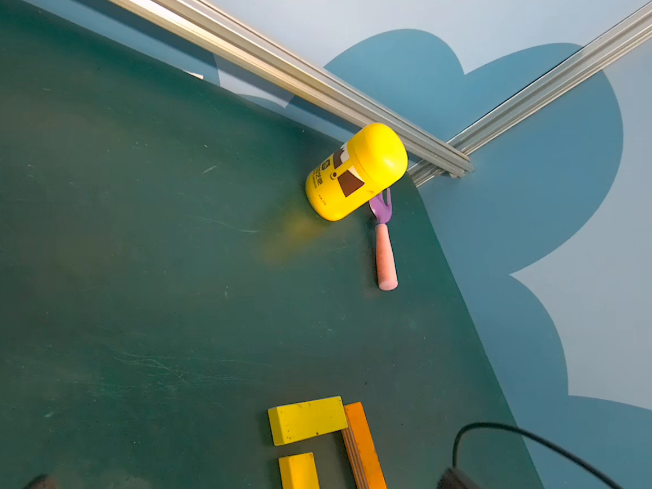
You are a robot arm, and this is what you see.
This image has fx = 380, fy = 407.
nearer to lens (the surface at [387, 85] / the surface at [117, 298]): surface at [117, 298]
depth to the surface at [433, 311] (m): 0.63
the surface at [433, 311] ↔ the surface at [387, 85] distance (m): 0.32
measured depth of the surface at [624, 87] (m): 0.68
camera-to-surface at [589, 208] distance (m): 0.69
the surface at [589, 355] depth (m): 0.68
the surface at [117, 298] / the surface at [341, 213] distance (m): 0.30
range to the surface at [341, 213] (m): 0.49
